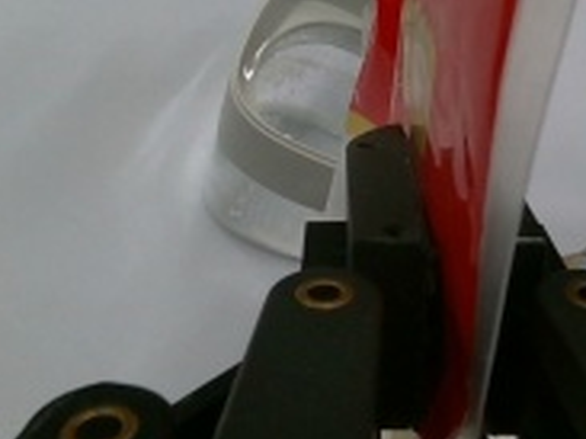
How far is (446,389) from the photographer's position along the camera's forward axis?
85 millimetres

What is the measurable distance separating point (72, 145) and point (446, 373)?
0.26 meters

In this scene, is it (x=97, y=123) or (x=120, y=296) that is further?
(x=97, y=123)

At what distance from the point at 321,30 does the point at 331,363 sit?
21.0 cm

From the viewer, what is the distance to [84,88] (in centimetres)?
32.2

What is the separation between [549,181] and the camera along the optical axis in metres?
0.35

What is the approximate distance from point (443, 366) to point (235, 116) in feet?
0.50

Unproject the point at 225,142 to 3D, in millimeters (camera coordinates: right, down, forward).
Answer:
(-23, -27, 242)

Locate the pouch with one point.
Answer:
(485, 94)

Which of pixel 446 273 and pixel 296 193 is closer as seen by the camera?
pixel 446 273

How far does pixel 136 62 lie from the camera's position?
1.086 feet

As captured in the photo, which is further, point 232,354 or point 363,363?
point 232,354

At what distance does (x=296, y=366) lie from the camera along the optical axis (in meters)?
0.07

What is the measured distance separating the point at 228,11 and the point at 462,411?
11.85 inches

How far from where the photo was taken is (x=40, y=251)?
29.5 centimetres

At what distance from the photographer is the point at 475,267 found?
7.8 centimetres

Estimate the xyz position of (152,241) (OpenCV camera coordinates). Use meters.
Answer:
(-0.059, 0.009, 0.305)

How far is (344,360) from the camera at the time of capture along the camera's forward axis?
66 millimetres
